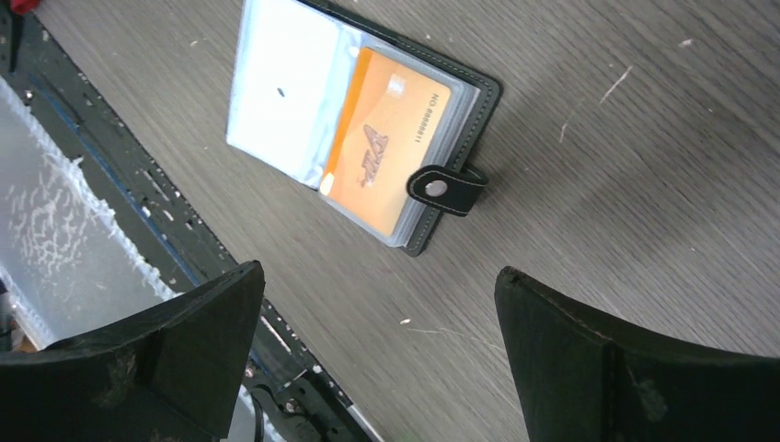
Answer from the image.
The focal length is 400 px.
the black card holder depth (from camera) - 17.8 centimeters.
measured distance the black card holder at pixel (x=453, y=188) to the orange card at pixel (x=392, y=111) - 5.2 centimeters.
